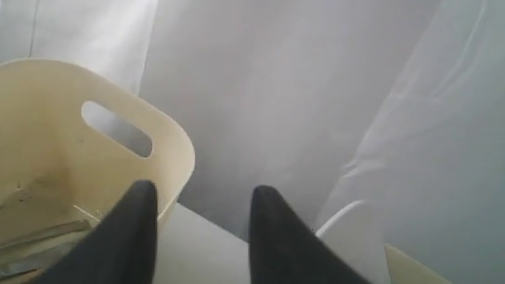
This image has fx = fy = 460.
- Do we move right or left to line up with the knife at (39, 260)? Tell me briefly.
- Relative to the end effector, the knife at (39, 260) falls on the left.
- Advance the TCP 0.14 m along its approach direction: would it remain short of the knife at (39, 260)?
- yes
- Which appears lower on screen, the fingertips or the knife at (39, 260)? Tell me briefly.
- The knife at (39, 260) is lower in the picture.
